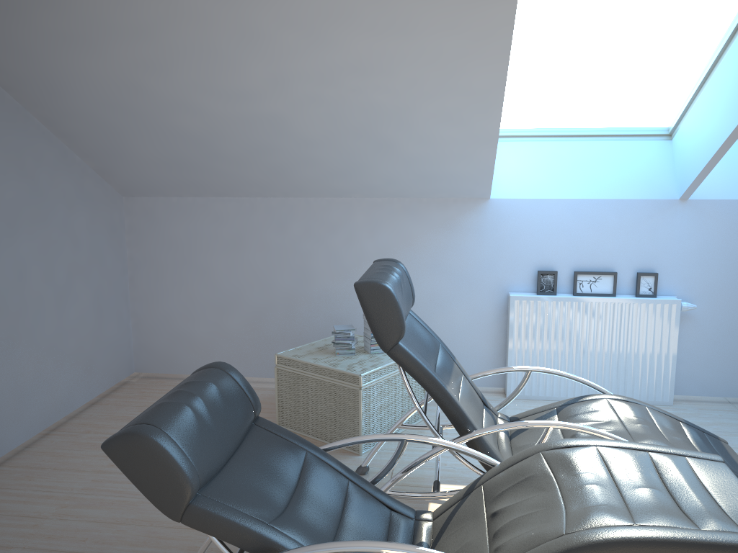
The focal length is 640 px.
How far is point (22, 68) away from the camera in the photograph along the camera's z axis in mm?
3537

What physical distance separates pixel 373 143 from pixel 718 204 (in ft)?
8.25

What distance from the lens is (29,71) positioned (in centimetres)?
356

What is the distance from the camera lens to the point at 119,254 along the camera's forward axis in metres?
5.09

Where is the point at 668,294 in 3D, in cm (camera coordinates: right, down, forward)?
(219, 13, 468)

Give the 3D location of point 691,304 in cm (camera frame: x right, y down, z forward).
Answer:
(232, 20, 460)

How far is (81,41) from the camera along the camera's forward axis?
129 inches

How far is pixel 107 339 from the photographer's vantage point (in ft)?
16.1

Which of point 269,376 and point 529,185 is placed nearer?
point 529,185

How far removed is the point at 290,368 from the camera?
164 inches

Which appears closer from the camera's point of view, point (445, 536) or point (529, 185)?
point (445, 536)

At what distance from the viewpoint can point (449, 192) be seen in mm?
4685

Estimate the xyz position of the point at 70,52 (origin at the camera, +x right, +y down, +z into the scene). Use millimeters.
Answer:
(-1570, -1182, 3366)

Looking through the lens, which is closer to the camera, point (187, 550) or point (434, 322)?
point (187, 550)

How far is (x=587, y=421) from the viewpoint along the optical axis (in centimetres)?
313

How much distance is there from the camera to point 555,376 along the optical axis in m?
4.77

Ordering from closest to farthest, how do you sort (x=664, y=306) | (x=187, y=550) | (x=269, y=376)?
(x=187, y=550)
(x=664, y=306)
(x=269, y=376)

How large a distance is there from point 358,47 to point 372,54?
0.08m

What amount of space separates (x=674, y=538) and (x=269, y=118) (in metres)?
3.06

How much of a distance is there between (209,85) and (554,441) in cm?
260

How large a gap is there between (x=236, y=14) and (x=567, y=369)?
333 centimetres

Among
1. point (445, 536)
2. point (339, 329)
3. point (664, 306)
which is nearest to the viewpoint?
point (445, 536)

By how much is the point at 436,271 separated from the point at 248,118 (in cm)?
185
